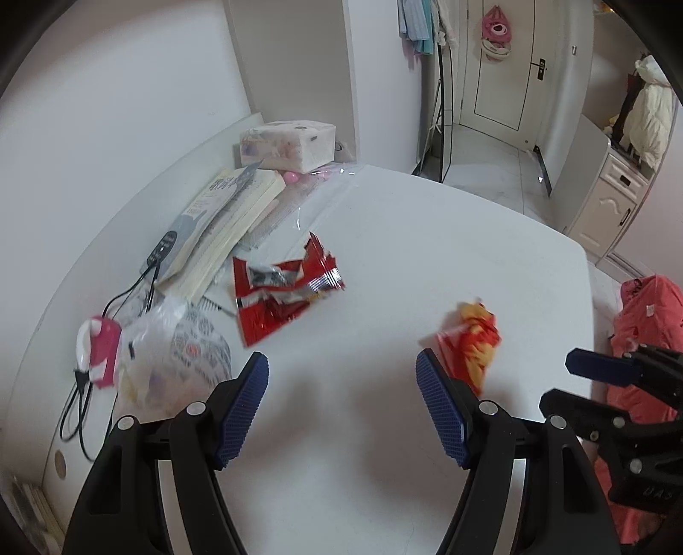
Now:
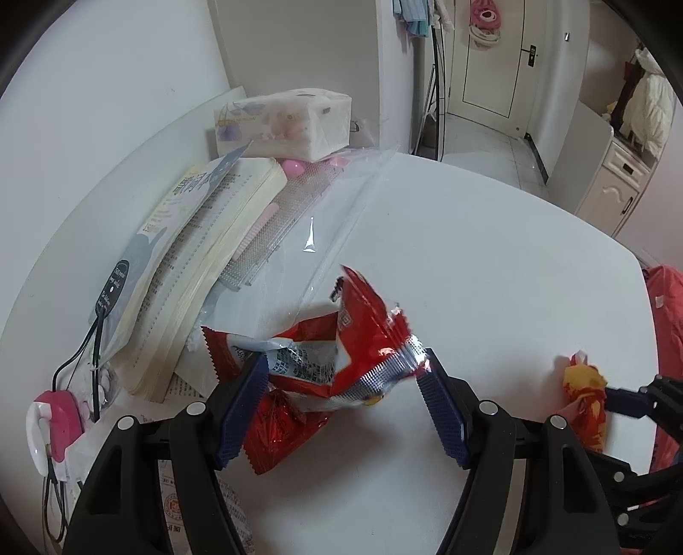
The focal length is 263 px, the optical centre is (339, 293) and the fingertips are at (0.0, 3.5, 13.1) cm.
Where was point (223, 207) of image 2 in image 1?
[244, 199]
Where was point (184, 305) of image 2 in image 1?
[214, 256]
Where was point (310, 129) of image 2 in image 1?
[301, 152]
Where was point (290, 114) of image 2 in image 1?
[289, 141]
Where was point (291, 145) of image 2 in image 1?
[290, 162]
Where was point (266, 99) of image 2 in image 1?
[275, 129]
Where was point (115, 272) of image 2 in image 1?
[164, 238]
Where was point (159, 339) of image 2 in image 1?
[196, 274]
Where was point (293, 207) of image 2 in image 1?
[288, 202]
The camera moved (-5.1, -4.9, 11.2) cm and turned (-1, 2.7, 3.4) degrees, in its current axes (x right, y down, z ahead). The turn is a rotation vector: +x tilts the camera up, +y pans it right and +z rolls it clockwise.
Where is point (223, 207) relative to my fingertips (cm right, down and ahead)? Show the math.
Match in image 1: (244, 199)
Lens distortion: too large to triangulate
Depth by eye ~ 17.5 cm
Right of the camera ~ -8.6 cm
Down from the camera ~ -6.5 cm
From the fingertips = (right, down, depth) - fingertips = (-8.6, -6.5, 17.5) - (0.0, 3.5, 13.1) = (-8.6, -10.0, 4.4) cm
Is that point where the fingertips would close? no
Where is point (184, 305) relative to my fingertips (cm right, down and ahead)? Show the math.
Match in image 1: (214, 256)
Lens distortion: too large to triangulate
Depth by eye ~ 15.5 cm
Right of the camera ~ -10.5 cm
Down from the camera ~ 0.8 cm
From the fingertips = (right, down, depth) - fingertips = (-10.5, 0.8, 15.5) - (0.0, 3.5, 13.1) = (-10.5, -2.7, 2.4) cm
Is that point where the fingertips would close? no
